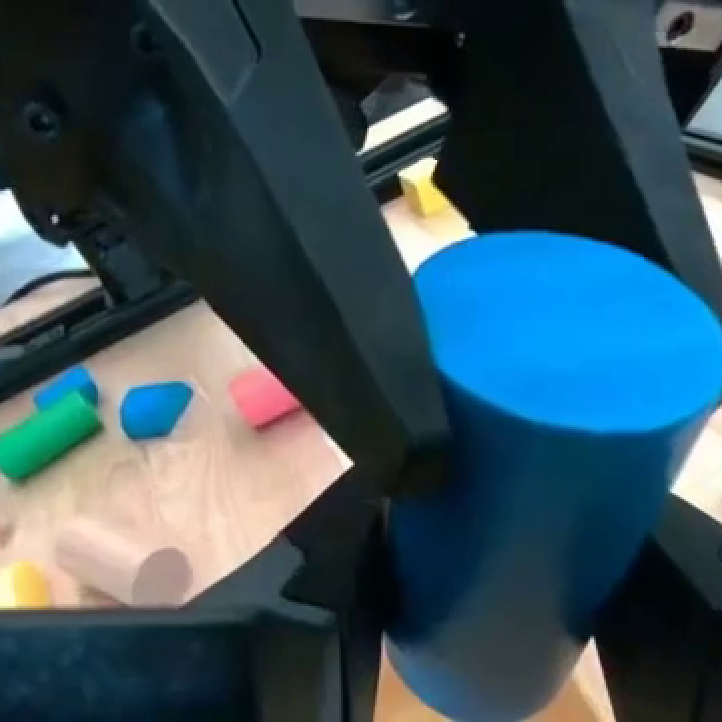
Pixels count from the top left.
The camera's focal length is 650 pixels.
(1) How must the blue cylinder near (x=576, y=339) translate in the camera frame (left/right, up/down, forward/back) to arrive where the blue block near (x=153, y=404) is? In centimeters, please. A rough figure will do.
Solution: left: 17 cm, then down: 3 cm, then forward: 33 cm
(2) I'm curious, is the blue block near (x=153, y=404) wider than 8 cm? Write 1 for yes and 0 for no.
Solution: 0
